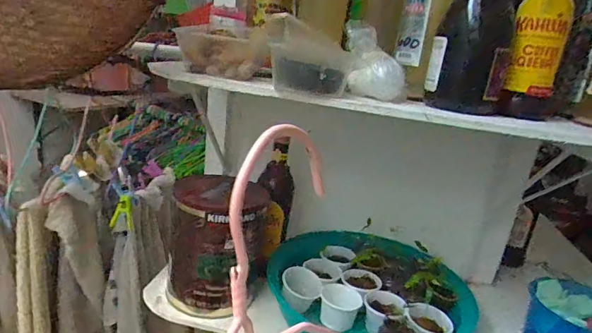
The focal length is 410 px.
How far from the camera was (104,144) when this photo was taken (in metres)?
0.827

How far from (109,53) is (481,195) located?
79.9 centimetres

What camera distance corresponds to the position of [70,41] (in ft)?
1.483

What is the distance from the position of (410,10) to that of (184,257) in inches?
20.29

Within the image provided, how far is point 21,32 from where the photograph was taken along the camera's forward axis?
1.440 ft

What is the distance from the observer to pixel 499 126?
0.485 meters

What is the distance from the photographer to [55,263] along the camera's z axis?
2.269 feet

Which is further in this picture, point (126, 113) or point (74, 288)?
point (126, 113)

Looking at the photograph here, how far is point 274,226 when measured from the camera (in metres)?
0.766

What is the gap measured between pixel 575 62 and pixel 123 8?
61.1 cm

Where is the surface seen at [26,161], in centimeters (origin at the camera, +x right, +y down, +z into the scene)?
(-52.9, -0.9, 79.8)

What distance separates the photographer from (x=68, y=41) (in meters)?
0.453

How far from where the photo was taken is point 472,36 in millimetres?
530

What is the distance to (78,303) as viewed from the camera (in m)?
0.740

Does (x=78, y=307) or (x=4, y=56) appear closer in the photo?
(x=4, y=56)

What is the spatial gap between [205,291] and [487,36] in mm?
548

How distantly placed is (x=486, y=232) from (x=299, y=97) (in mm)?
673

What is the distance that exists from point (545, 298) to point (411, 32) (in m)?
0.520

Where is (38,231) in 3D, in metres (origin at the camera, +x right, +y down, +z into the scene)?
(-0.401, 0.102, 0.633)

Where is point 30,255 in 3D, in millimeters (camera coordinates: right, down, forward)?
(-414, 139, 633)

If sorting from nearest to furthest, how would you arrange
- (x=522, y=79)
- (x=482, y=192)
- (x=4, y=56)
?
(x=4, y=56), (x=522, y=79), (x=482, y=192)

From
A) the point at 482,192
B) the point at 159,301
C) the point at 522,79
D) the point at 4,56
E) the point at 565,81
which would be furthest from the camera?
the point at 482,192

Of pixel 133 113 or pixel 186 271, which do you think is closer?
pixel 186 271
